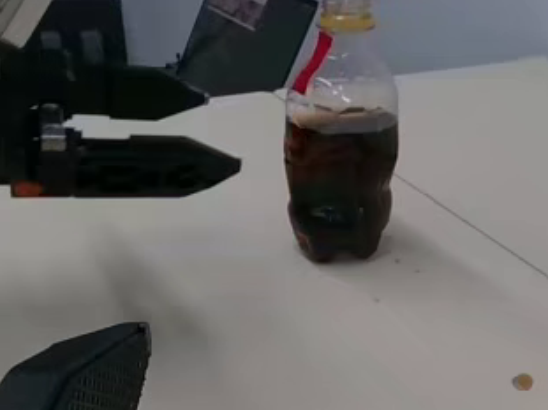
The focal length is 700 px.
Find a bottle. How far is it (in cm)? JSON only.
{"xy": [342, 102], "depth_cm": 37.7}
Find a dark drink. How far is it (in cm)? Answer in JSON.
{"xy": [342, 155], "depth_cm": 38.6}
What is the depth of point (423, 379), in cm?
33.5
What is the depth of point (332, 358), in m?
0.346
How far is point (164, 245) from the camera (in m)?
0.435
